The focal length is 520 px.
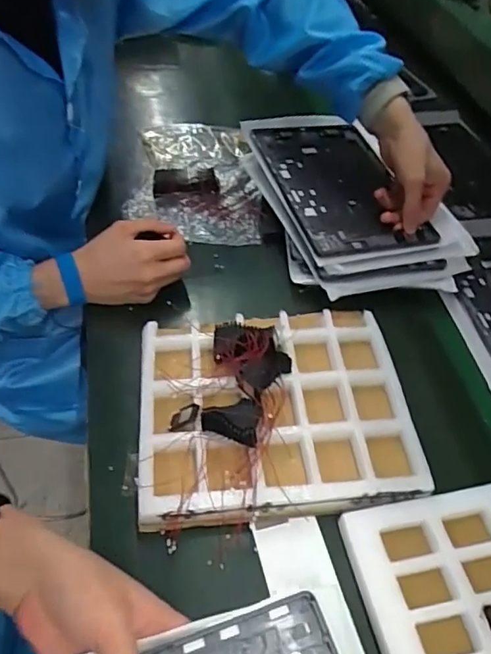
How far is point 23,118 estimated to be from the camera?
0.464 metres

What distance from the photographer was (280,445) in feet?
1.593

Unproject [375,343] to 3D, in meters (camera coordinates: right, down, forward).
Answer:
(0.140, 0.017, 0.563)

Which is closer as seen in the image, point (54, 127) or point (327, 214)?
point (54, 127)

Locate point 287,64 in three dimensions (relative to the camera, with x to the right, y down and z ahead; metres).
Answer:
(0.052, -0.326, 0.645)

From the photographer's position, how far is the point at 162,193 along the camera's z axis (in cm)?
71.9

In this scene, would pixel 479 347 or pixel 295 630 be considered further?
pixel 479 347

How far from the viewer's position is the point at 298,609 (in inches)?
14.56

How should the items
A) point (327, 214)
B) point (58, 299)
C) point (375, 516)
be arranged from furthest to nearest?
point (327, 214)
point (58, 299)
point (375, 516)

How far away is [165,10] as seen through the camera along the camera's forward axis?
58.2 centimetres

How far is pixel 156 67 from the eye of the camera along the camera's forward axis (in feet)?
3.225

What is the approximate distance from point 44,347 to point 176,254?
0.244 metres

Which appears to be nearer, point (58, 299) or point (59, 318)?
point (58, 299)

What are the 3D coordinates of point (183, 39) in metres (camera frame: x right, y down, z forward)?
(-0.122, -0.562, 1.012)

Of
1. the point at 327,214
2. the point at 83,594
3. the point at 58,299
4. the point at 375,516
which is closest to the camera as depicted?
the point at 83,594

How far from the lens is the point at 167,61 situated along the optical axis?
101.6 cm

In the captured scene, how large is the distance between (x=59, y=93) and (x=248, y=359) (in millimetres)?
312

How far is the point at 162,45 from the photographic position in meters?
1.033

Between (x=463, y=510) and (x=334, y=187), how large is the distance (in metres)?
0.406

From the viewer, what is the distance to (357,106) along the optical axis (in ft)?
2.068

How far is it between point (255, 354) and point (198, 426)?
3.51 inches

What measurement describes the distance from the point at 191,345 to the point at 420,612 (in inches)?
12.09

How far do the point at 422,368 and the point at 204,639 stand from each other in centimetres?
42.1
